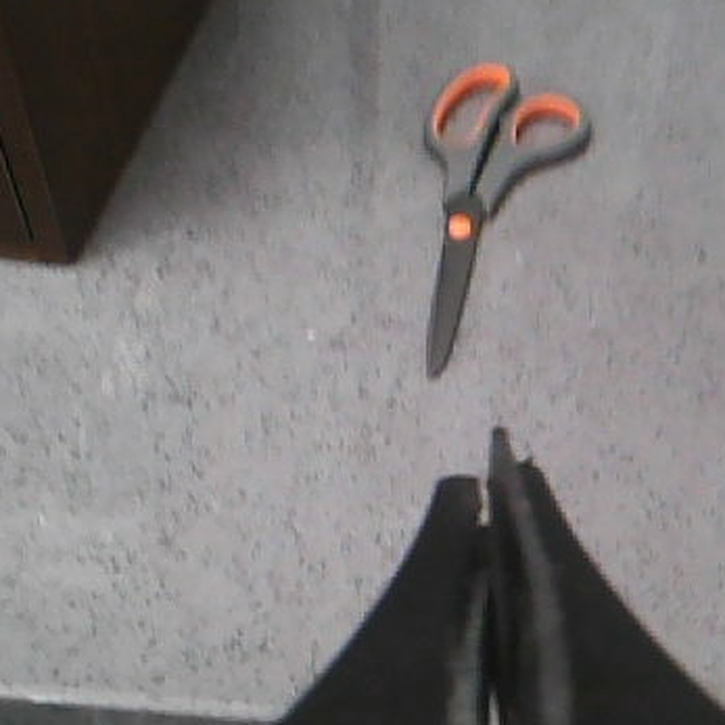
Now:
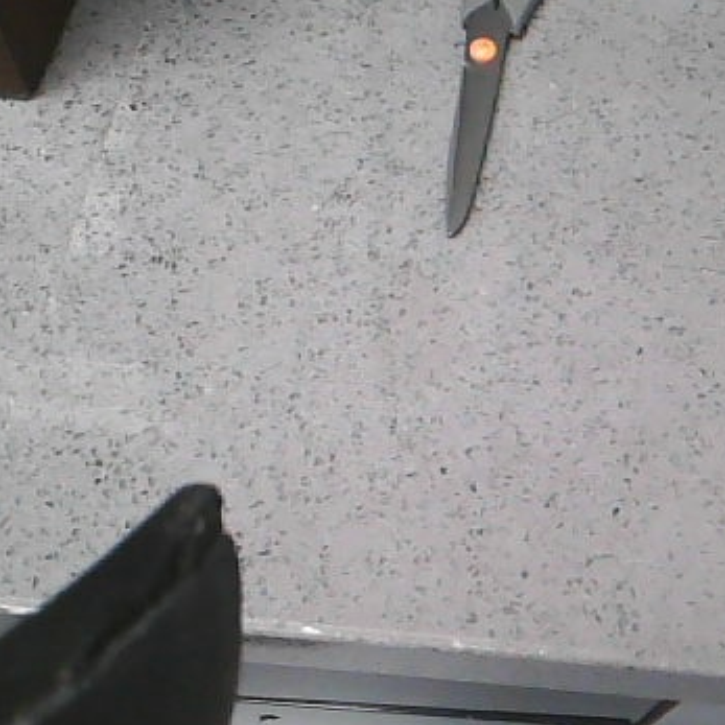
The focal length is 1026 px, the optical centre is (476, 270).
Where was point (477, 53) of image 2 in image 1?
[455, 229]
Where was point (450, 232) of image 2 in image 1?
[430, 375]
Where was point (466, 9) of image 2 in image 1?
[446, 195]
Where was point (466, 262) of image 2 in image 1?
[444, 399]
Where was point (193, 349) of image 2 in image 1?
[203, 473]
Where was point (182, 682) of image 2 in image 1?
on the gripper
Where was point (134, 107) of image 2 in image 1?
[160, 273]
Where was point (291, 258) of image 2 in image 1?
[292, 395]
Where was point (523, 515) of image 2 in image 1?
hidden
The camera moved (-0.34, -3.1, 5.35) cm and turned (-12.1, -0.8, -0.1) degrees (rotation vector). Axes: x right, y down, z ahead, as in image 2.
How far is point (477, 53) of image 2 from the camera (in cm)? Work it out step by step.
Match in image 1: (455, 229)
Lens distortion: small
Without the rotation = (455, 229) rotated by (12.1, 0.8, 0.1) degrees = (469, 7)
Shift in y = 7 - 53 = -46 px
Pixels from centre = 7 - 270 = -263 px
Depth = (focal length * move down - pixels from centre * move ahead) / shift = (1026 * (-3.1) - (-263) * 5.35) / (-46) = (-3180.6 - (-1407.05)) / (-46) = -1773.55 / (-46) = 38.6 cm
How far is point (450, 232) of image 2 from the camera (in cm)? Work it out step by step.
Match in image 1: (430, 375)
Lens distortion: small
Without the rotation = (430, 375) rotated by (12.1, 0.8, 0.1) degrees = (444, 157)
Shift in y = 157 - 232 = -75 px
Pixels from centre = 157 - 270 = -113 px
Depth = (focal length * move down - pixels from centre * move ahead) / shift = (1026 * (-3.1) - (-113) * 5.35) / (-75) = (-3180.6 - (-604.55)) / (-75) = -2576.05 / (-75) = 34.3 cm
